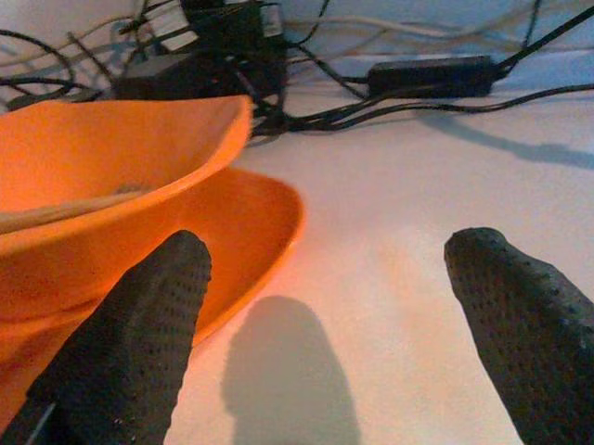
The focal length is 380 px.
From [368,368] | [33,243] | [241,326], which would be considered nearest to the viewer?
[33,243]

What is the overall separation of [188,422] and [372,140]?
25.0 cm

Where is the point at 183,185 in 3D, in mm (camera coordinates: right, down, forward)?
(-39, -12, 125)

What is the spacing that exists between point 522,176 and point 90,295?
247mm

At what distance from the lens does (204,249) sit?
9.8cm

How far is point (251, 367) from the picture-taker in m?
0.132

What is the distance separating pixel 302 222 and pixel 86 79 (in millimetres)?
431

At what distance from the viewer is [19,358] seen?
0.146 meters

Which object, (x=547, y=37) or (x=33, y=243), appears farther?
(x=547, y=37)

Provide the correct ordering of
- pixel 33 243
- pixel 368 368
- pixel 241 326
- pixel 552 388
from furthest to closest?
pixel 241 326, pixel 368 368, pixel 33 243, pixel 552 388

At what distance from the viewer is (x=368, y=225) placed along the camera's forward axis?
0.656 ft

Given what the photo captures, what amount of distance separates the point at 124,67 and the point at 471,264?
55.1 centimetres

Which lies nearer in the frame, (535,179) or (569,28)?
(535,179)

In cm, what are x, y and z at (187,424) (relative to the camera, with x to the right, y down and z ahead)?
(-3.6, 6.4, 11.7)

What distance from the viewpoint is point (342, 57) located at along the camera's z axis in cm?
46.7

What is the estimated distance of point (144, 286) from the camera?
71 millimetres

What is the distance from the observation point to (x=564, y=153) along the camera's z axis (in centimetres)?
25.4

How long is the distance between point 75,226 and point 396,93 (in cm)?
35.7

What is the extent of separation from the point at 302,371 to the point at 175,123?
15.7 cm

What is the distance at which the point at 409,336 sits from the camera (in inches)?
5.36

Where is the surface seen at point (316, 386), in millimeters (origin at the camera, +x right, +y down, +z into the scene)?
(6, 55, 124)

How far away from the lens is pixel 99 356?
58 millimetres

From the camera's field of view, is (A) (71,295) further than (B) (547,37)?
No
